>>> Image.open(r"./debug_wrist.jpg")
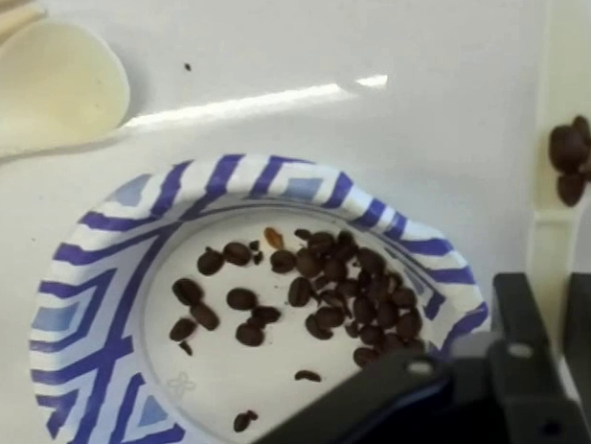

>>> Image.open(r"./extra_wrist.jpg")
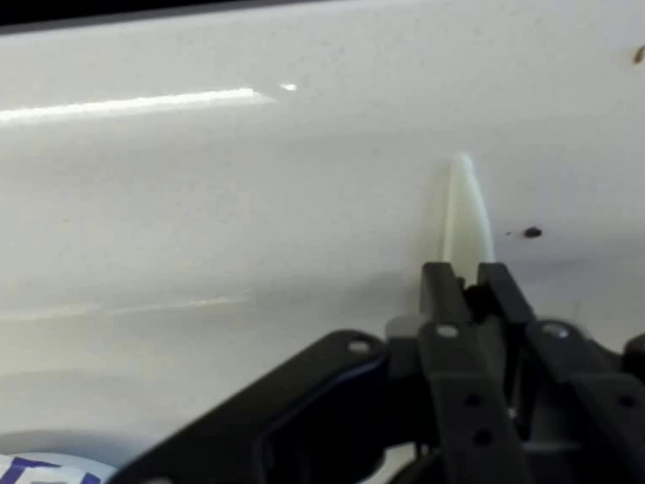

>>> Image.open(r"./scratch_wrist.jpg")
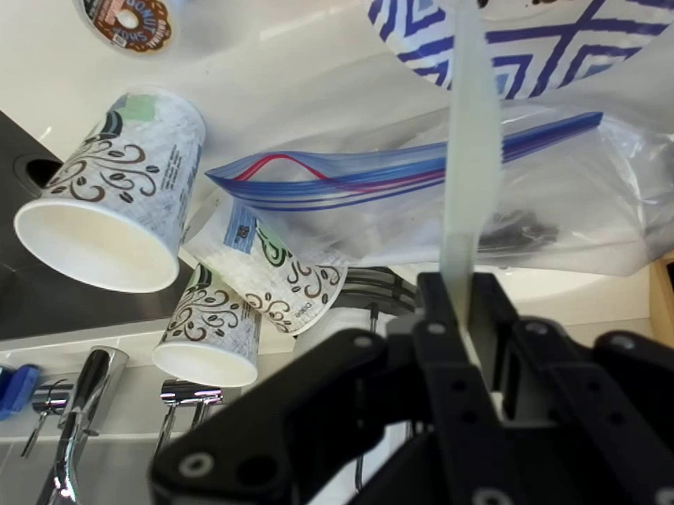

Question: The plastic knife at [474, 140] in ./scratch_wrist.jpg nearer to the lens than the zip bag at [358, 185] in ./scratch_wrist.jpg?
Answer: yes

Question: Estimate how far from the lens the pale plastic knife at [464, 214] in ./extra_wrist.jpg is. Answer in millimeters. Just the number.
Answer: 179

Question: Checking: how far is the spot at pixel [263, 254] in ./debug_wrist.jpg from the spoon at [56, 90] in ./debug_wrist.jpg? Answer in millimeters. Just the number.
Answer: 81

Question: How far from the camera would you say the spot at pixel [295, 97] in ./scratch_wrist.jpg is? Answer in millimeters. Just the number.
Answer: 336

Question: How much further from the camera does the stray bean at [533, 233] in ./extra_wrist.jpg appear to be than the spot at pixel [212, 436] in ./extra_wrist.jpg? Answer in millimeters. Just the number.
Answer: 87

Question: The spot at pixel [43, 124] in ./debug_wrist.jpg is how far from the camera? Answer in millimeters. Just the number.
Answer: 239

